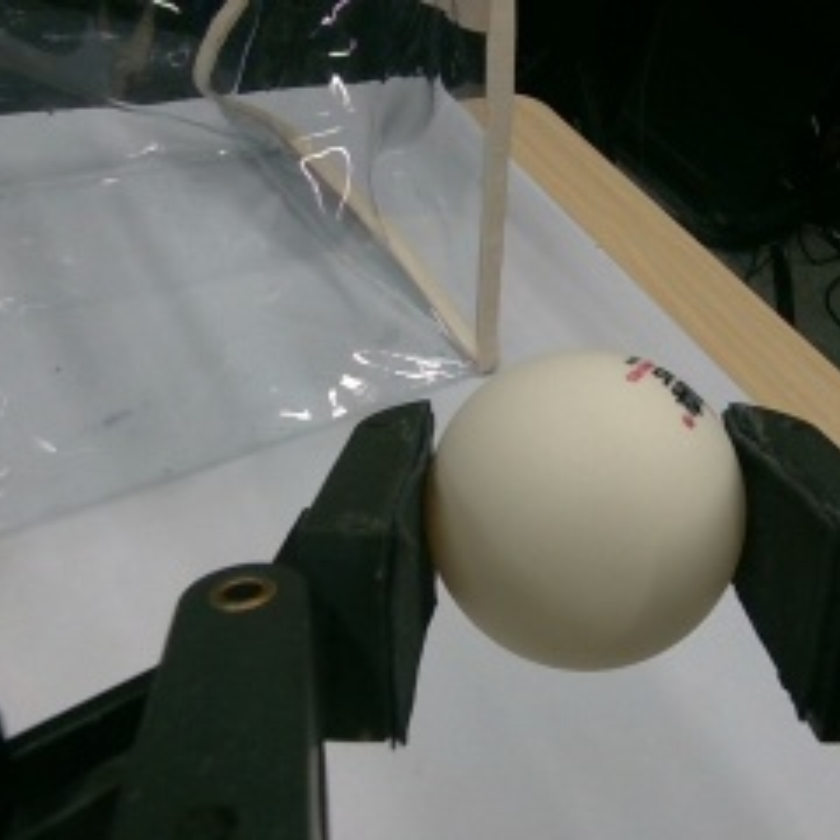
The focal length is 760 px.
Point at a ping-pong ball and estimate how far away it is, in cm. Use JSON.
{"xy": [586, 484], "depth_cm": 8.3}
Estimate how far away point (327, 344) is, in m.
0.350
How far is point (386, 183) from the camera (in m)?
0.437
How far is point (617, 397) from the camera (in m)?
0.089
